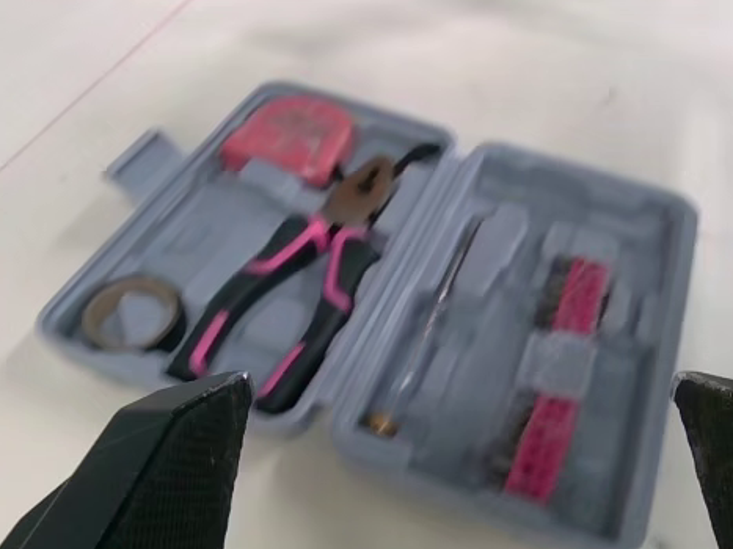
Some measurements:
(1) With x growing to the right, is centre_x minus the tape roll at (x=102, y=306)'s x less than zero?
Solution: No.
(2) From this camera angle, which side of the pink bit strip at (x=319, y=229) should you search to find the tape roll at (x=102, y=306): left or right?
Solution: Left.
